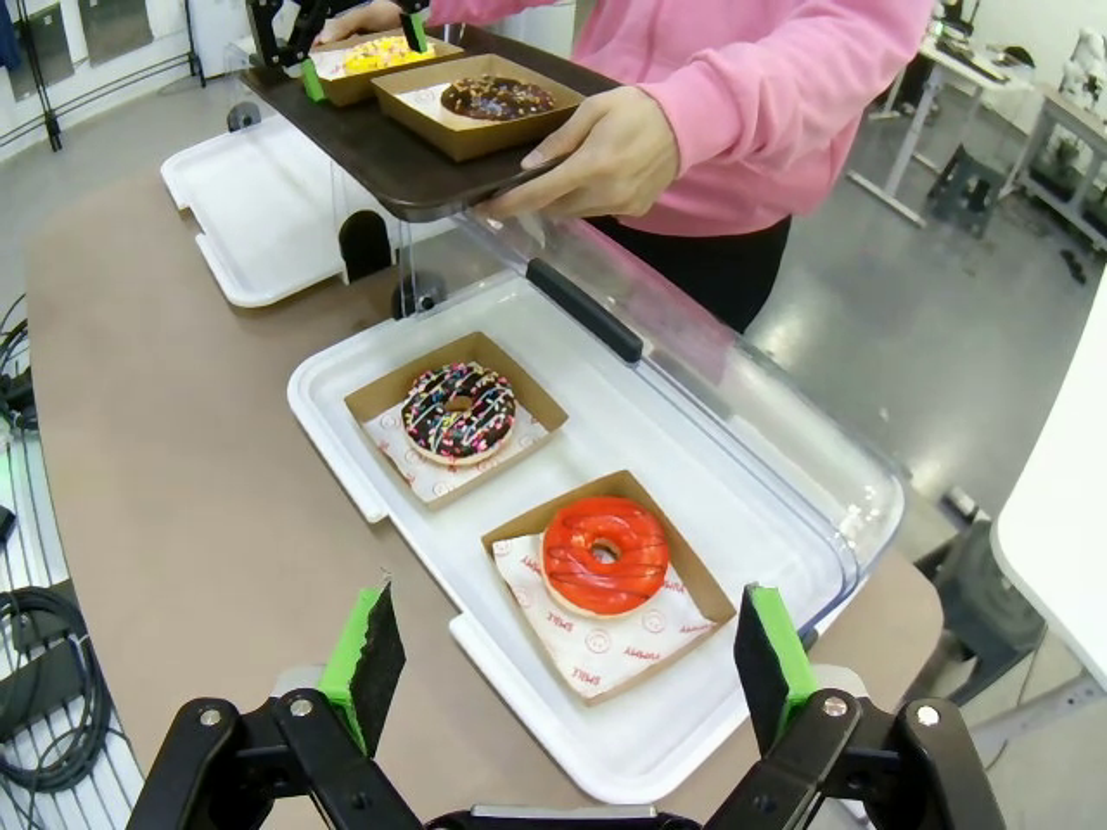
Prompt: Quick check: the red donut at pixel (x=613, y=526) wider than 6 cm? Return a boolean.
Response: True

